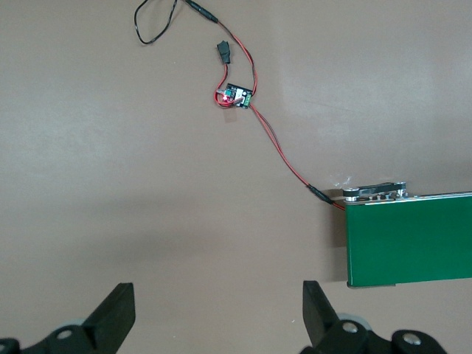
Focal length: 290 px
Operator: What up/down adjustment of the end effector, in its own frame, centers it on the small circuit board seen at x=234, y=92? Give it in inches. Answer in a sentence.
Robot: For the arm to point straight at the small circuit board seen at x=234, y=92, its up/down shift in the tool frame is 7.5 in up.
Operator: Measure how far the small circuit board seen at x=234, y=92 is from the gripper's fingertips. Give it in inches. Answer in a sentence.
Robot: Right now, the small circuit board is 16.8 in from the gripper tips.
